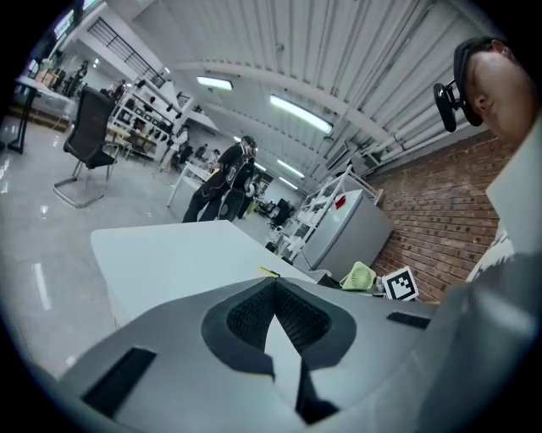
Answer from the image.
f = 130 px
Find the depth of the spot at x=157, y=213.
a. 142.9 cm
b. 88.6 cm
a.
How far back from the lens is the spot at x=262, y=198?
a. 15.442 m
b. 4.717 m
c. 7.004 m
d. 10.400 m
b.
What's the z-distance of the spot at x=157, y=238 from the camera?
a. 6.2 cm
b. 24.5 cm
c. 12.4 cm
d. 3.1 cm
b.
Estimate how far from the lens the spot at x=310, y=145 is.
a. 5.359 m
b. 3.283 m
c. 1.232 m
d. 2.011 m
b.
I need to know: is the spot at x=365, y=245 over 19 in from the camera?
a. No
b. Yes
b.
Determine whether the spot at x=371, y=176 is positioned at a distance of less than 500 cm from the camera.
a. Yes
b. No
a.
